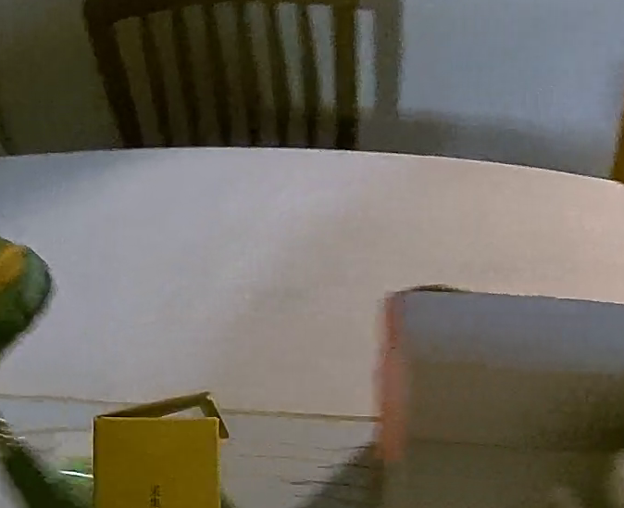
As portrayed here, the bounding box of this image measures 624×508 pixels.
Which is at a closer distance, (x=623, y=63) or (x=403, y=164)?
(x=403, y=164)

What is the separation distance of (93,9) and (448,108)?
667 millimetres

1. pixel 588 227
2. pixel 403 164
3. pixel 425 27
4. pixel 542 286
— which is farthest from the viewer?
pixel 425 27

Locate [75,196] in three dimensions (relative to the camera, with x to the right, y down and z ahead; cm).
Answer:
(-20.3, -5.3, 57.9)

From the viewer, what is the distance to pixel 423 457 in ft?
1.201

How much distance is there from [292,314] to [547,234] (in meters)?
0.214

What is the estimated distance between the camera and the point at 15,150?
137.4 cm

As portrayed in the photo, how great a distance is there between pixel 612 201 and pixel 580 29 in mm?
765

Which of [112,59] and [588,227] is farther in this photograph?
[112,59]

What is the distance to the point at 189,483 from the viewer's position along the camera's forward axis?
12.2 centimetres

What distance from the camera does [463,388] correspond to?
0.349 m

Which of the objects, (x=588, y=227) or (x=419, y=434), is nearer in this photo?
(x=419, y=434)

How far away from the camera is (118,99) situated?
115.2 cm

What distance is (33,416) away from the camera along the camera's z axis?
395mm

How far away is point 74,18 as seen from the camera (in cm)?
118.9

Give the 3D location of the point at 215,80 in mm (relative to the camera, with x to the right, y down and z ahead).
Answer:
(-158, -305, 1180)

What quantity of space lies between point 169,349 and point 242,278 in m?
0.079

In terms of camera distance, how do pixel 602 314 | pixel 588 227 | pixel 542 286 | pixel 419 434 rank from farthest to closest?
pixel 588 227
pixel 542 286
pixel 419 434
pixel 602 314

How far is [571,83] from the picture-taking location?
1.246 metres

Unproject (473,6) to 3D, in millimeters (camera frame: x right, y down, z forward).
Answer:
(302, -444, 1168)

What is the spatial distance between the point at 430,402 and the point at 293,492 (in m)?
0.088

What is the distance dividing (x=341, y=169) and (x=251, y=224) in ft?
0.341

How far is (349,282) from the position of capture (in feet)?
1.582
